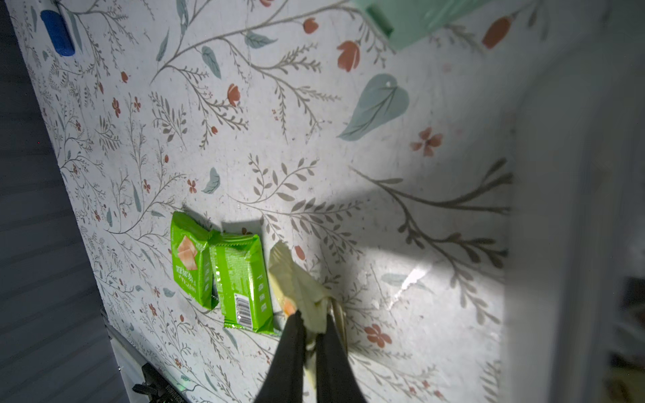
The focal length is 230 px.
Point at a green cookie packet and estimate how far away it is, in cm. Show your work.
Pixel: (236, 251)
Edge pixels: (232, 234), (249, 330)
Size in the image = √((249 - 232)² + (330 - 234)²) = 97 px
Real size ≈ 6.8 cm
Distance = focal length × real size / size in the image = 230 × 6.8 / 97 = 16.1 cm
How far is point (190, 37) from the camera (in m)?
0.154
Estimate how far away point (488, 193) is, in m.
0.087
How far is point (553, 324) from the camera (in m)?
0.086
